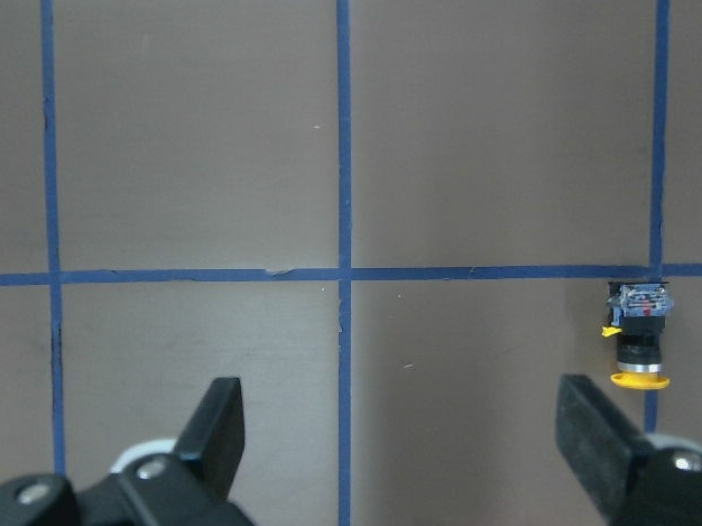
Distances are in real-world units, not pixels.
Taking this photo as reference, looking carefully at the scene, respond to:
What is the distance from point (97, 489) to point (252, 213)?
325 mm

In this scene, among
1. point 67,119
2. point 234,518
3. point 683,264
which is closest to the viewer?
point 234,518

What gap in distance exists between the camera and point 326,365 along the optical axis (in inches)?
16.59

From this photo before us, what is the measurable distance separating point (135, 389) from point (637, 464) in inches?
16.14

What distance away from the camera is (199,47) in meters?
0.412

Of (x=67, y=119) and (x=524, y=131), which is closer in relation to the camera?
(x=524, y=131)

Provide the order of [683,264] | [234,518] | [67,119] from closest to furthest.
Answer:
[234,518] < [683,264] < [67,119]

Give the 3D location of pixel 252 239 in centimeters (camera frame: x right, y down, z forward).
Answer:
(-7.8, -1.9, 41.9)

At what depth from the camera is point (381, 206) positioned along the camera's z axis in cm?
41.0

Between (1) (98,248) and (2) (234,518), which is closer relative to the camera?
(2) (234,518)

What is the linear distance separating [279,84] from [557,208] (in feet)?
0.772

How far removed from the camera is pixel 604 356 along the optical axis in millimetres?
406

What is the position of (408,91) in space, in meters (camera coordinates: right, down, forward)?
(0.044, -0.132, 0.402)

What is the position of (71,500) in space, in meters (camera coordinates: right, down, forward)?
(-0.052, 0.044, 0.098)

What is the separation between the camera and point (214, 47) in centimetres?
41.1

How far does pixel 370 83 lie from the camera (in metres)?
0.404

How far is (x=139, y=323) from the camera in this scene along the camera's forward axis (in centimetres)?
43.0

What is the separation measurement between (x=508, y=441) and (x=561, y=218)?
0.593 feet

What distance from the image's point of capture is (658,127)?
390 mm

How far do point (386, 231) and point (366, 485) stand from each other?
8.11 inches

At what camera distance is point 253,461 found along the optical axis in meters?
0.431

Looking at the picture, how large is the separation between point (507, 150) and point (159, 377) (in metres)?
0.331
